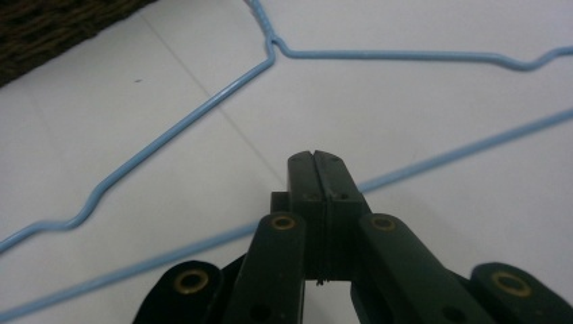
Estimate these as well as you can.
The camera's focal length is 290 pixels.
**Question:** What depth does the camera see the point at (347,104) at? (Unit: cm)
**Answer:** Approx. 17.4 cm.

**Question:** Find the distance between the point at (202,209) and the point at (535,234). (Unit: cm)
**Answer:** Approx. 16.3 cm.

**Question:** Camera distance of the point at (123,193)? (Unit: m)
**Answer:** Approx. 0.161 m.

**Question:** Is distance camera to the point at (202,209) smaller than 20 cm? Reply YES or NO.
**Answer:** YES.

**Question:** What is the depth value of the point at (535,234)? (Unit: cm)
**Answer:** Approx. 13.8 cm.

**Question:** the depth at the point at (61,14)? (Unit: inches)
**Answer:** Approx. 7.5 in.

